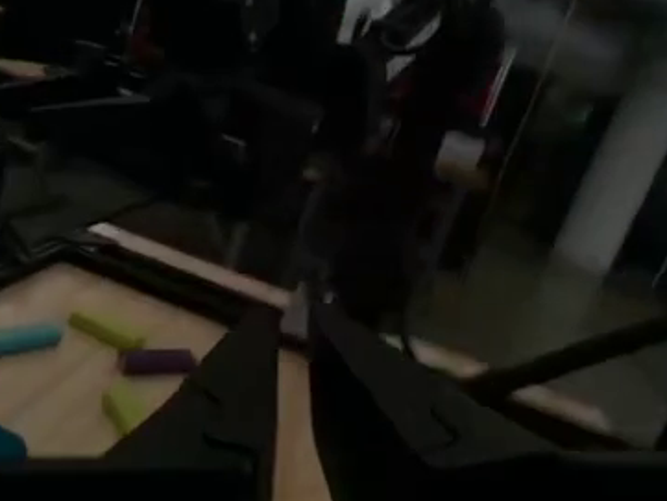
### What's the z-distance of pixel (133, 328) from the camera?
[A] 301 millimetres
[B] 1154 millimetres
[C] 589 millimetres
C

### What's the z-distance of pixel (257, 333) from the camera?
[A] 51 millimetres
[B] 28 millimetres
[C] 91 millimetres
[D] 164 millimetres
C

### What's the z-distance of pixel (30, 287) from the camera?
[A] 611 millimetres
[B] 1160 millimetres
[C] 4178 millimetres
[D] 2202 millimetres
A

